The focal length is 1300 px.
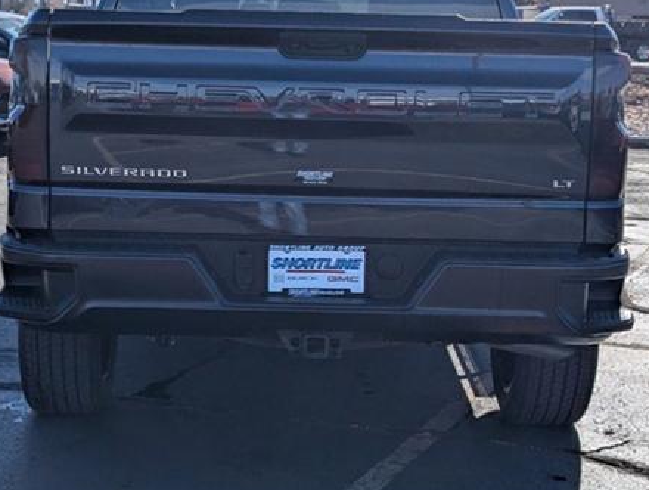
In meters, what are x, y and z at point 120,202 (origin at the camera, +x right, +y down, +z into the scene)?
(-0.70, -0.14, 4.43)

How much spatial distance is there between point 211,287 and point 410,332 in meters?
0.72

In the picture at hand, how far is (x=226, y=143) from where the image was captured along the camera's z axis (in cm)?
442

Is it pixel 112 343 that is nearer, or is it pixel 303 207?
pixel 303 207

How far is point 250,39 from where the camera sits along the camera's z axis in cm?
443

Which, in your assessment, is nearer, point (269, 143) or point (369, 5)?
point (269, 143)

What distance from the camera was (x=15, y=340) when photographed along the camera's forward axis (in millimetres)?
6878

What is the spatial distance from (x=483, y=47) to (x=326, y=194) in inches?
28.8

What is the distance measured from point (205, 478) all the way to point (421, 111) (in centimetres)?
160

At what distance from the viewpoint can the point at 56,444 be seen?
5.17 metres

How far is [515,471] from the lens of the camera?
507 cm

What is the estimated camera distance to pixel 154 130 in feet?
14.4

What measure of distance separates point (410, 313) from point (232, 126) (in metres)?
0.90

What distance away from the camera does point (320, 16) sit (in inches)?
176

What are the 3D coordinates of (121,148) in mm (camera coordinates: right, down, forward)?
(-690, -329, 4406)

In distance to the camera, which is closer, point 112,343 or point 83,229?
point 83,229

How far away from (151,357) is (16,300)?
6.85 feet

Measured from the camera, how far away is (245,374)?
6.36m

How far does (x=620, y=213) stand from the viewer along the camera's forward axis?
15.0 feet

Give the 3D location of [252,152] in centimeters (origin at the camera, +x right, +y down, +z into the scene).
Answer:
(-24, -32, 444)

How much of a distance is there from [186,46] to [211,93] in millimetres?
185
